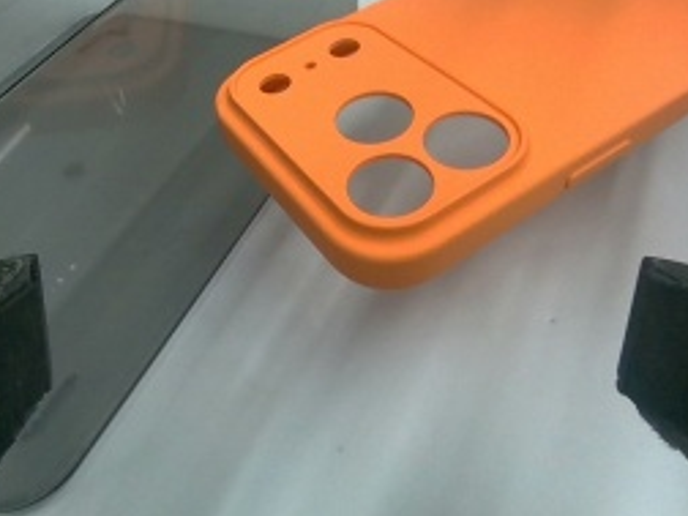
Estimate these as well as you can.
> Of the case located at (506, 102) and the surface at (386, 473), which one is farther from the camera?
The surface at (386, 473).
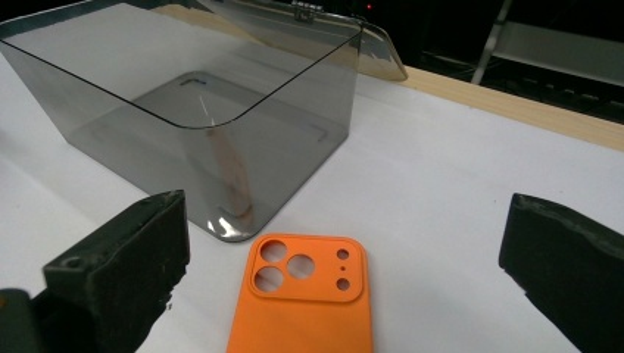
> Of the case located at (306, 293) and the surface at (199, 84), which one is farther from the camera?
The surface at (199, 84).
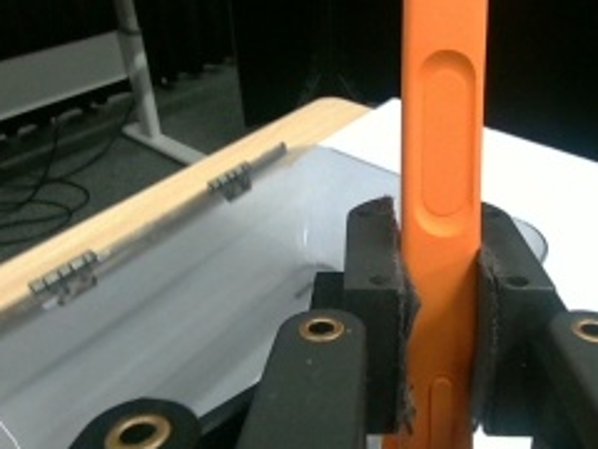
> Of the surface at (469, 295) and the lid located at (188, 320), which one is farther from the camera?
The lid located at (188, 320).
